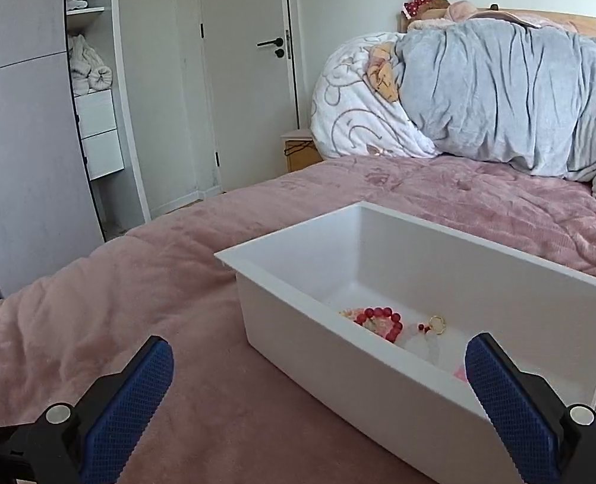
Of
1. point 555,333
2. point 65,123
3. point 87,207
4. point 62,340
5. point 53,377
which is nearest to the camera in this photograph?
point 555,333

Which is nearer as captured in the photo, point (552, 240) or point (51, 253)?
point (552, 240)

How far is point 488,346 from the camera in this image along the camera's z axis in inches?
3.72

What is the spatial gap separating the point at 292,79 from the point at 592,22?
5.004ft

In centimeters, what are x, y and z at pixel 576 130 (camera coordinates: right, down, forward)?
(66.7, -26.7, 65.9)

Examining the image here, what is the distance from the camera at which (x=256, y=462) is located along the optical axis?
217 millimetres

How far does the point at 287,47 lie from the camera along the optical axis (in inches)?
70.48

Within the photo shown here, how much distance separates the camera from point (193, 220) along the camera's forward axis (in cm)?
52.3

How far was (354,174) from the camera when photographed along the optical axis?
763 mm

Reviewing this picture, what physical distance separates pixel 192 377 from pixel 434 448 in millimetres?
203

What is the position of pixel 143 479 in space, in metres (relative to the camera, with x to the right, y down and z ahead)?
(-0.111, 0.167, 0.201)

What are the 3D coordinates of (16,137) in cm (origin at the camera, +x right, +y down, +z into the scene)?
(-115.0, -41.4, 110.9)

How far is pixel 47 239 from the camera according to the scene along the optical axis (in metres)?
1.315

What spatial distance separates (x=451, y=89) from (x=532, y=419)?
2.927 ft

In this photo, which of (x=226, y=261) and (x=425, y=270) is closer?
(x=226, y=261)

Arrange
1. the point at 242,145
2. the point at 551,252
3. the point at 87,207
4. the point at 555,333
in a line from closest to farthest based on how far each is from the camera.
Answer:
the point at 555,333
the point at 551,252
the point at 87,207
the point at 242,145

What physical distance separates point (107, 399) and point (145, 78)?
243.5 centimetres

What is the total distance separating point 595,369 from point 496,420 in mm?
230

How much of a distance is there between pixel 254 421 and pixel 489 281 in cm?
22.7

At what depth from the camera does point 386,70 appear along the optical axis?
842 millimetres

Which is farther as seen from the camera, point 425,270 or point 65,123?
point 65,123

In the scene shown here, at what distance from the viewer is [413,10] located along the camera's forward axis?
1.245 meters

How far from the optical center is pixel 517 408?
0.236 feet
